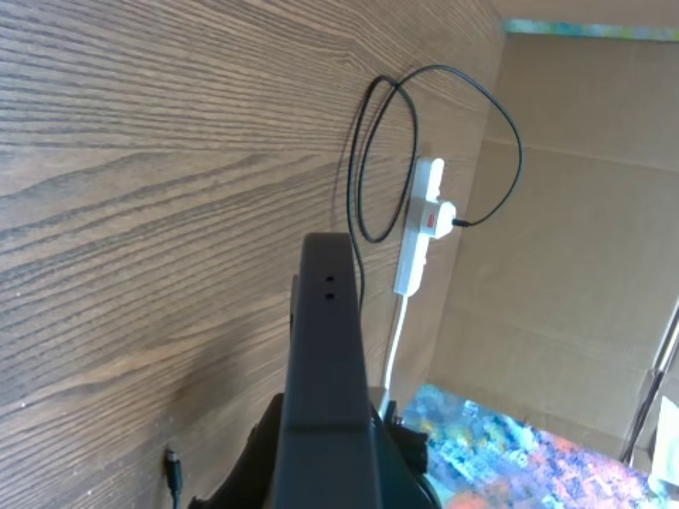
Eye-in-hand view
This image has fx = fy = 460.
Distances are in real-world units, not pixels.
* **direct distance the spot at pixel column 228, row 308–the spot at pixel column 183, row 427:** 0.09 metres
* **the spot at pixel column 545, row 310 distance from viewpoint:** 0.99 metres
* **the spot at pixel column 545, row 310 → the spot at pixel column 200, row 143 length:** 0.90 metres
